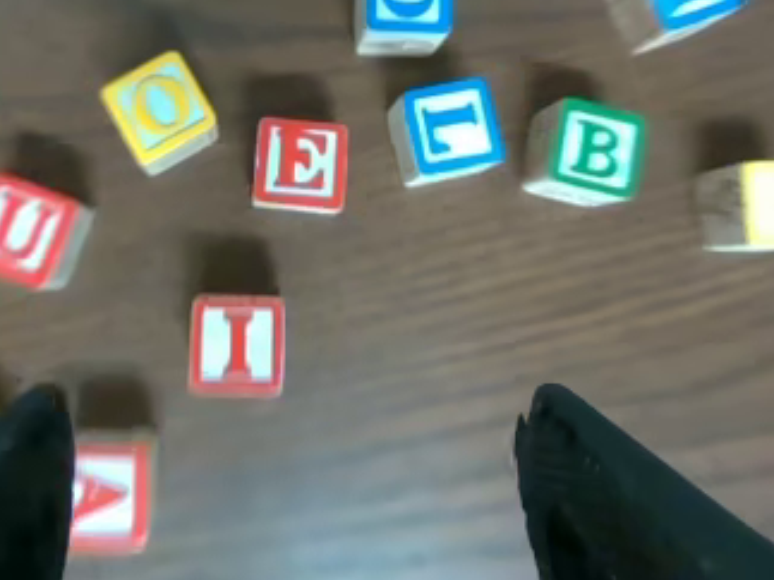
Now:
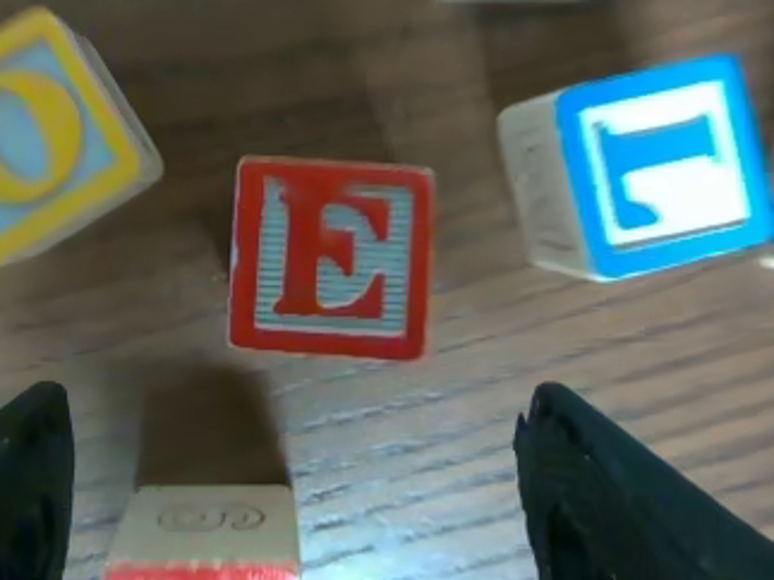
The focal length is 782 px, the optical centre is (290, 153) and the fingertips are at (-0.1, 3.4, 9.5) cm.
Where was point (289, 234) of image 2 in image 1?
[281, 151]
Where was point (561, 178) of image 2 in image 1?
[406, 132]
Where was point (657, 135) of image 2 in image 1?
[449, 112]
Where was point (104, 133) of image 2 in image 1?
[199, 106]
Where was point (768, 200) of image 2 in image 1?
[500, 143]
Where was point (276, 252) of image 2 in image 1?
[276, 160]
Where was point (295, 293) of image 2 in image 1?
[284, 176]
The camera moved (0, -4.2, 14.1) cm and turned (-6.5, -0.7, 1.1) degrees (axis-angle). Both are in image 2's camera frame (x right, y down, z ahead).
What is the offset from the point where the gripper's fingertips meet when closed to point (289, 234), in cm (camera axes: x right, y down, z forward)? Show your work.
Match in image 1: (281, 151)
Lens distortion: small
Without the rotation = (281, 151) rotated by (6.5, 0.7, -1.1) degrees = (290, 62)
Shift in y = 62 - 234 = -172 px
Pixels from centre = 62 - 153 = -91 px
Depth = (focal length · move down - pixels from centre · move ahead) / shift = (782 · (-4.2) - (-91) · 14.1) / (-172) = (-3284.4 - (-1283.1)) / (-172) = -2001.3 / (-172) = 11.6 cm
Right of the camera = (x - centre x) · depth / focal length = (289 - 290) · 11.6 / 782 = 0.0 cm
Down from the camera = (y - centre y) · depth / focal length = (234 - 153) · 11.6 / 782 = 1.2 cm
Offset = (right, down, depth) - fingertips = (0.0, 1.2, 11.6) - (-0.1, 3.4, 9.5) = (0.1, -2.2, 2.1) cm
If I closed now, would that point be between the fingertips? no
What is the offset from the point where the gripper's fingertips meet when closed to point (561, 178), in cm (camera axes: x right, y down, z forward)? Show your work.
Match in image 1: (406, 132)
Lens distortion: small
Without the rotation = (406, 132) rotated by (6.5, 0.7, -1.1) degrees = (416, 40)
Shift in x = 416 - 561 = -145 px
Pixels from centre = 416 - 290 = 126 px
Depth = (focal length · move right - pixels from centre · move ahead) / shift = (782 · 0 - 126 · 14.1) / (-145) = (0 - 1776.6) / (-145) = -1776.6 / (-145) = 12.3 cm
Right of the camera = (x - centre x) · depth / focal length = (561 - 290) · 12.3 / 782 = 4.3 cm
Down from the camera = (y - centre y) · depth / focal length = (178 - 153) · 12.3 / 782 = 0.4 cm
Offset = (right, down, depth) - fingertips = (4.3, 0.4, 12.3) - (-0.1, 3.4, 9.5) = (4.4, -3.0, 2.8) cm
If I closed now, would that point be between the fingertips? no
